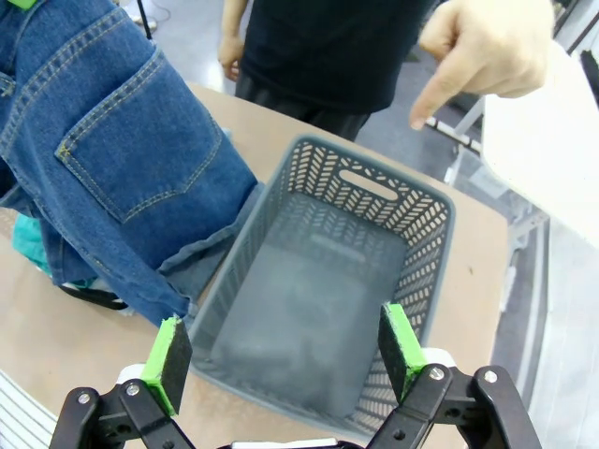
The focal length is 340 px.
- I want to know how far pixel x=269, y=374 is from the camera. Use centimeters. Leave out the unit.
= 40.5
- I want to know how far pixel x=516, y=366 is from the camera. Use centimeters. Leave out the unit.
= 137.1
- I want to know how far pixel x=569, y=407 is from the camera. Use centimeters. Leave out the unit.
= 97.7
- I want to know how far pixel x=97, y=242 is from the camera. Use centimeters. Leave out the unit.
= 22.8
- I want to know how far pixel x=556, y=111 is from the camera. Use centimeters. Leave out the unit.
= 80.6
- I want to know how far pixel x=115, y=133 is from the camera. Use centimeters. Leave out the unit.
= 20.7
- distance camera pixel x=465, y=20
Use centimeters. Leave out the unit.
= 16.9
